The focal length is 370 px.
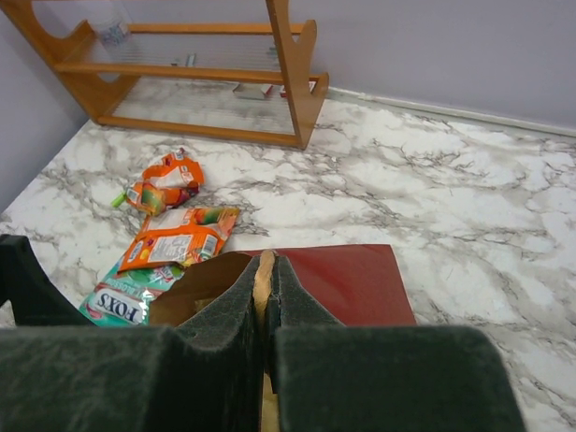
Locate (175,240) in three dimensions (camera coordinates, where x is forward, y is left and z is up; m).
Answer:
(0.565, 0.173, -0.038)

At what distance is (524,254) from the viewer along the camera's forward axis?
1.666 feet

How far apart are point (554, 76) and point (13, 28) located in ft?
3.111

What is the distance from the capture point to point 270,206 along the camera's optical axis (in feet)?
2.052

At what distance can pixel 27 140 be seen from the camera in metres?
0.769

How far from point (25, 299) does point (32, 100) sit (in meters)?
0.652

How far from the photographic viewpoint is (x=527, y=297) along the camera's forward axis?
1.565 feet

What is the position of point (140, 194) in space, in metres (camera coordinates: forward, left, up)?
(0.628, 0.253, 0.038)

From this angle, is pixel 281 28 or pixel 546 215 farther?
pixel 546 215

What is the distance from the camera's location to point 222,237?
22.81 inches

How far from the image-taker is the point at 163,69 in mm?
621

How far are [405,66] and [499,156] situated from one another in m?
0.226

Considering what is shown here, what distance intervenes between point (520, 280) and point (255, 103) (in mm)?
573

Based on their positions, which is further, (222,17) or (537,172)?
(222,17)

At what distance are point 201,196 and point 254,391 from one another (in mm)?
617

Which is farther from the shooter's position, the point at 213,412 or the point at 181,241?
the point at 181,241

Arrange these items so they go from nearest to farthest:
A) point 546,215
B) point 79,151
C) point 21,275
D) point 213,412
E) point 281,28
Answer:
point 213,412 → point 21,275 → point 281,28 → point 546,215 → point 79,151

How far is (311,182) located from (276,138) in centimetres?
11.5

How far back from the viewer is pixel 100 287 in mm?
560

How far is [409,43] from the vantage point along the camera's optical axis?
620mm

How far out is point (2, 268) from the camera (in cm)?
26.9

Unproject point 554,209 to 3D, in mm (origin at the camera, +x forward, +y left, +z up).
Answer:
(536, -390, 9)

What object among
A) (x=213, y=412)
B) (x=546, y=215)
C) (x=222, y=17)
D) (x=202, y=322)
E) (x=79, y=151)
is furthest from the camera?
(x=79, y=151)
